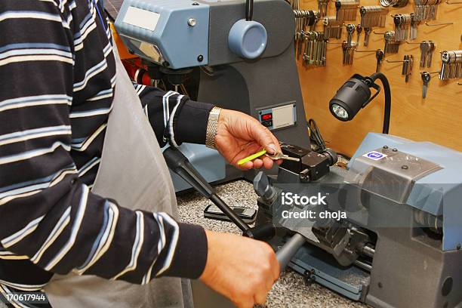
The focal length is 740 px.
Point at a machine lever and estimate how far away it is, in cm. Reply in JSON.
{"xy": [200, 184], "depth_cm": 145.9}
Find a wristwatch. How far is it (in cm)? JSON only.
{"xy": [212, 127], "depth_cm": 124.9}
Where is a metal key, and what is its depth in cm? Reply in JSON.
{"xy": [281, 157], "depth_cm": 126.2}
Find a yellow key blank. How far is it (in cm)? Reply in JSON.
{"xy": [252, 157], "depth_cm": 124.6}
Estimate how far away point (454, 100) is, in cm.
150.7
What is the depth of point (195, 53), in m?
1.51
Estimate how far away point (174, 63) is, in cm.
149.5
